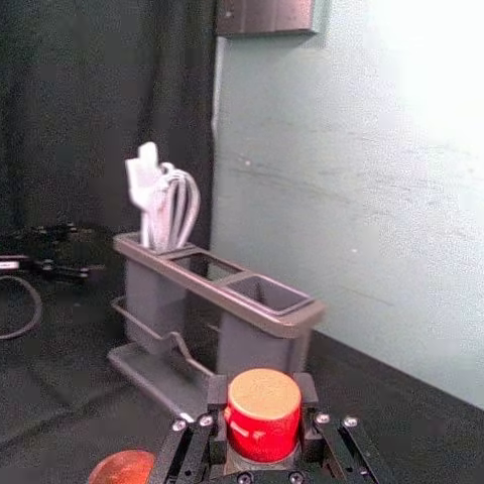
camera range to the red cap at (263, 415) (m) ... 0.124
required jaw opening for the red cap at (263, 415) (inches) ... 1.0
